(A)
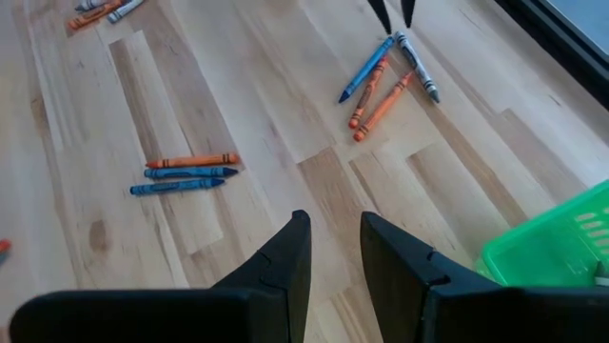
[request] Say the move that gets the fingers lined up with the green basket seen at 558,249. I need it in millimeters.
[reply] 190 mm to the right, then 90 mm down
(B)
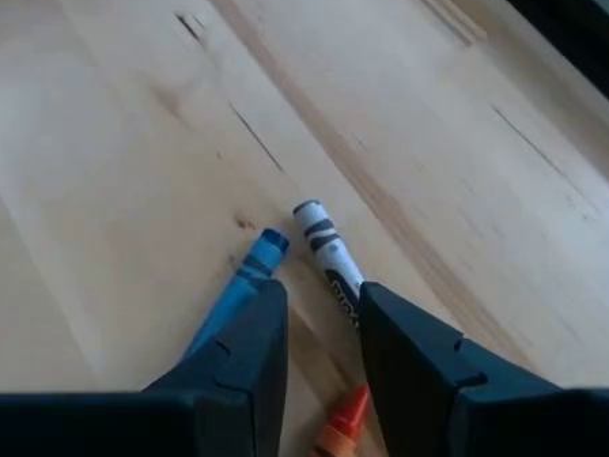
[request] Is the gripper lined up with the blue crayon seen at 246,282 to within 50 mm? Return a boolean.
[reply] true
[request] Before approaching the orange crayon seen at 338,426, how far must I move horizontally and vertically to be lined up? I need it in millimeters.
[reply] 2 mm to the right, then 27 mm down
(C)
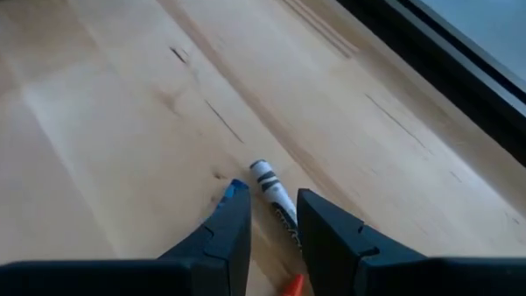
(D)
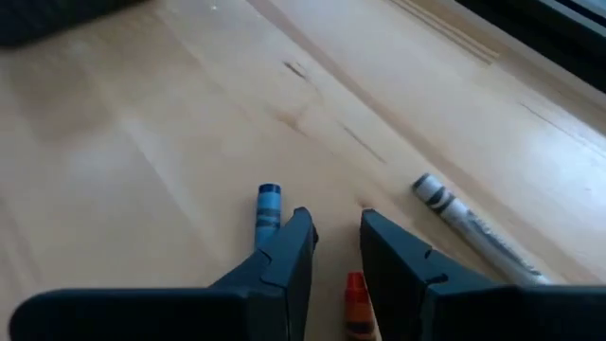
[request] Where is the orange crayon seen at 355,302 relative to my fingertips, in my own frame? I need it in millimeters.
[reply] 3 mm to the right, then 9 mm down, then 28 mm back
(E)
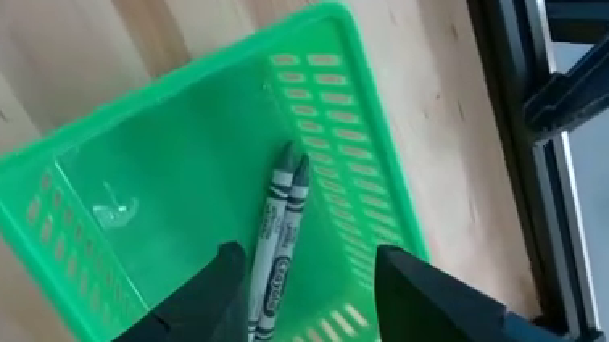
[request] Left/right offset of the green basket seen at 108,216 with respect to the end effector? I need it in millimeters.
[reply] 72 mm to the left
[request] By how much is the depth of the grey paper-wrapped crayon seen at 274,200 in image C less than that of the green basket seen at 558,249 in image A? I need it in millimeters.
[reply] 123 mm
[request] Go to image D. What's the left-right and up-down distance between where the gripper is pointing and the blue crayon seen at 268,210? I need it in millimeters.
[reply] 23 mm to the left, then 12 mm up
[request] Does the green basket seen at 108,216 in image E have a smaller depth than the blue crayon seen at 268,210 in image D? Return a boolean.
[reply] false
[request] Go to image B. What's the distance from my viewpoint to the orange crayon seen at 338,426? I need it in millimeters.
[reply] 106 mm
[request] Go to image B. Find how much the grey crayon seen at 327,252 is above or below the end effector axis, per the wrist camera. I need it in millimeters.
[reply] 7 mm up
